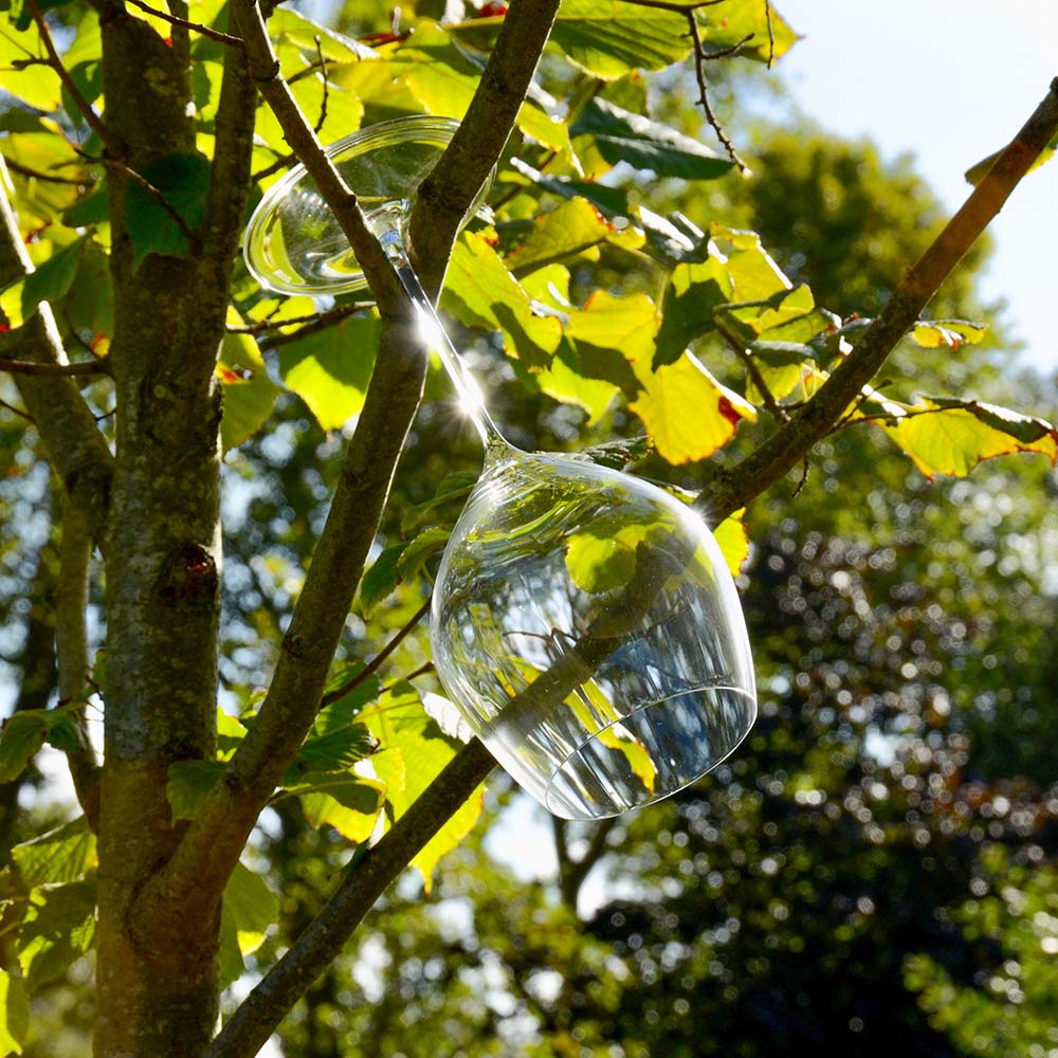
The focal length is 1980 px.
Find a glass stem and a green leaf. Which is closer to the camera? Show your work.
Glass stem: pixel (434, 326), depth ≈ 53.5 cm
Green leaf: pixel (417, 769), depth ≈ 70.7 cm
Comparison: 53.5 < 70.7
Answer: glass stem
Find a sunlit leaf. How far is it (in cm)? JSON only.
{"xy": [646, 143], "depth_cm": 75.1}
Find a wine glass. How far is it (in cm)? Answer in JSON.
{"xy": [546, 551], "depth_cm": 51.1}
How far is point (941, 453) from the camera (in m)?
0.70
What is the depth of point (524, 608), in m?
0.51
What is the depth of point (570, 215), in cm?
71.4
